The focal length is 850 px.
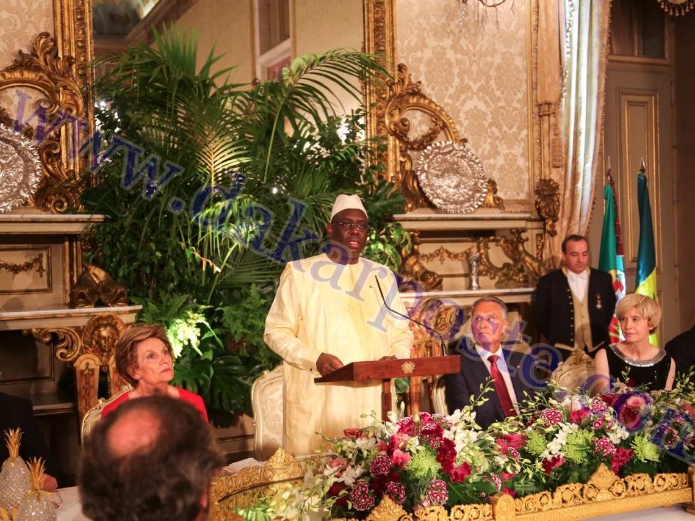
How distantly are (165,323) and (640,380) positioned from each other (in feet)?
8.83

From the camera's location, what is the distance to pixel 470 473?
2.26 metres

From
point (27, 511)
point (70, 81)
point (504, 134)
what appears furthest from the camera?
point (504, 134)

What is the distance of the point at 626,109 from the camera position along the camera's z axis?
780 centimetres

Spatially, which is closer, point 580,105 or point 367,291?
point 367,291

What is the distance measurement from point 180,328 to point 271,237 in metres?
0.77

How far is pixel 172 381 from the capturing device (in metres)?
5.03

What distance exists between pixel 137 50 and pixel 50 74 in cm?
86

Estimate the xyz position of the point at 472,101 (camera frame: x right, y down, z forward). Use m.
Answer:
(1.00, -1.28, 6.82)

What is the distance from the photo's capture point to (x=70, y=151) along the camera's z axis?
5.56m

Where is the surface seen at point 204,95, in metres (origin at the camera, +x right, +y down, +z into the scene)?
(-0.86, -0.99, 5.13)

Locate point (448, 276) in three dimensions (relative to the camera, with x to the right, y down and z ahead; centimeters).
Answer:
(79, 12, 671)

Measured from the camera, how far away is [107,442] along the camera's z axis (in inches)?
43.5

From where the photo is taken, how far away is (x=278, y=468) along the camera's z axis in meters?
2.42

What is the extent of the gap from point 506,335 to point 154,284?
2329 millimetres

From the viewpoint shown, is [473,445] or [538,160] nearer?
[473,445]

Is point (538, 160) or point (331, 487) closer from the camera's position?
point (331, 487)

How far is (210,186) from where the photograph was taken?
512 cm

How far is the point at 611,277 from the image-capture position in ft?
19.3

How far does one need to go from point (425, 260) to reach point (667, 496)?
4.26m

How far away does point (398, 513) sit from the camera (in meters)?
2.09

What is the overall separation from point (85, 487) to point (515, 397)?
290 centimetres

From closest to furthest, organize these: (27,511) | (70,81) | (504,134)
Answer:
(27,511) → (70,81) → (504,134)
